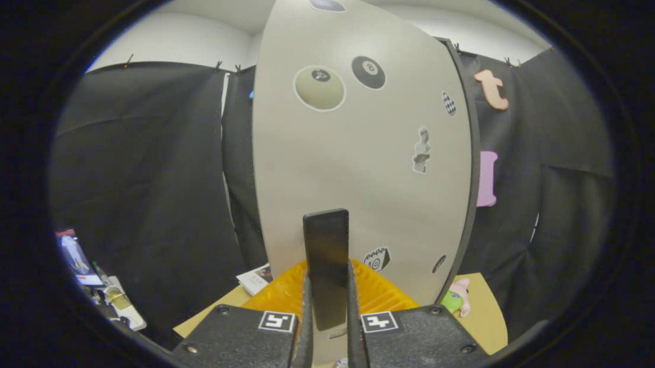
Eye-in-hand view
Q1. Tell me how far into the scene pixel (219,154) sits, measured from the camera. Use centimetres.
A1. Pixel (219,154) sits about 92.3 cm away.

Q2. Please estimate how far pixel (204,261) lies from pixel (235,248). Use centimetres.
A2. Close to 22.9 cm.

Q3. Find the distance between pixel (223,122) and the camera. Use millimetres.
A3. The depth is 939 mm.

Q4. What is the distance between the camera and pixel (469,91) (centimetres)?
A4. Around 24.3 cm.

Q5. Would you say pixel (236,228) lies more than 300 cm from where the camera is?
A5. no

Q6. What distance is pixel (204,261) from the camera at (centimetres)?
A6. 81.9 cm from the camera.

